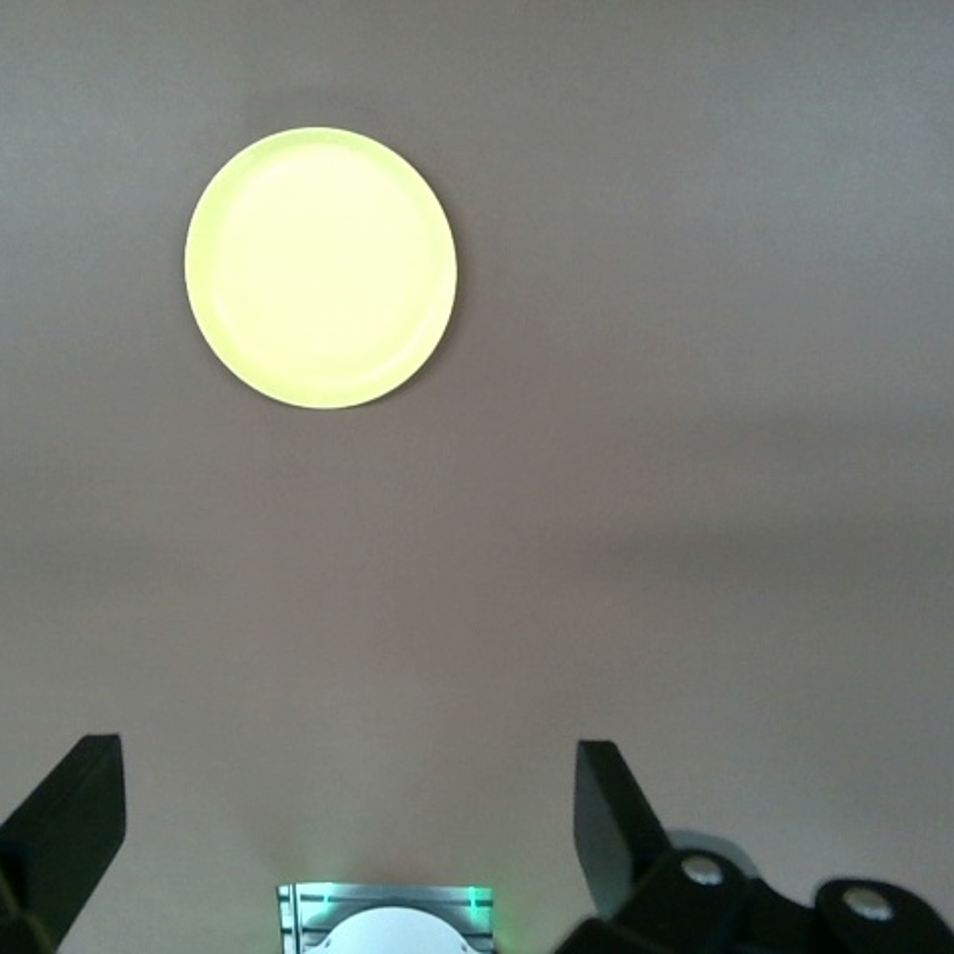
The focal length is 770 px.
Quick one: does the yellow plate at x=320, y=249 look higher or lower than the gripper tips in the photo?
higher

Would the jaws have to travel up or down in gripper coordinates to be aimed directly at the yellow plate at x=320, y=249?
up

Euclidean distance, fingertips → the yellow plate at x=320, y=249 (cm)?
43.2

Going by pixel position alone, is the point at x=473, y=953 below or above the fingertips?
below

